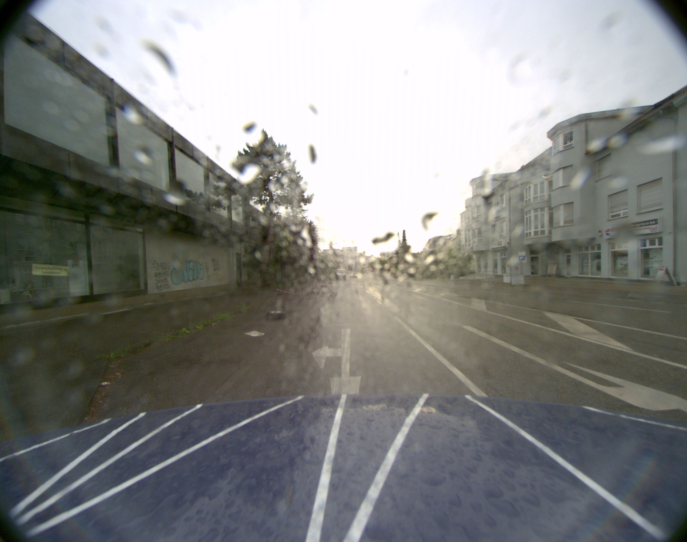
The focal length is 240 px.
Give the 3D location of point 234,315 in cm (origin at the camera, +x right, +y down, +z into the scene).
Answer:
(-410, 155, 898)

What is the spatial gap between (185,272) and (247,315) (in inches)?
219

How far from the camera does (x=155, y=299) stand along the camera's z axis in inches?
413

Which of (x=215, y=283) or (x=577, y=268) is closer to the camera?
(x=215, y=283)

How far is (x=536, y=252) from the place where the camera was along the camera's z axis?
23089 mm

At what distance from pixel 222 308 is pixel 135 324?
317cm

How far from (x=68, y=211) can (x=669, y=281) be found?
86.1ft

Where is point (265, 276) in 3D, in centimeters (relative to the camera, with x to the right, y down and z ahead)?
(-624, 22, 1909)

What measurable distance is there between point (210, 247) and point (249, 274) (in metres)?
5.38

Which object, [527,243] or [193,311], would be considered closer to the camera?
[193,311]

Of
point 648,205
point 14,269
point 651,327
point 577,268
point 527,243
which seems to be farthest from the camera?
point 527,243

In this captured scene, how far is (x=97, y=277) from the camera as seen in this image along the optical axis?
968cm

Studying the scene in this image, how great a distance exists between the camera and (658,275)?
1303 cm

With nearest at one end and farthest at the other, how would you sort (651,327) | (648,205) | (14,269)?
1. (651,327)
2. (14,269)
3. (648,205)

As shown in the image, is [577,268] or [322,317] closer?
[322,317]

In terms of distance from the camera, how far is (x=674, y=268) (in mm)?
12623

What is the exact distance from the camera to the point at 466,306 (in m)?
10.3

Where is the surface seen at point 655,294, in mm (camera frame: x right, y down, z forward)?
(14349, 956, 11156)

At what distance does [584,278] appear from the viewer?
18.9m

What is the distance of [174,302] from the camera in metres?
11.5

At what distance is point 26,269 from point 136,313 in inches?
116

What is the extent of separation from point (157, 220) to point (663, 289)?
23.9m

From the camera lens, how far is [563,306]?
9.39m
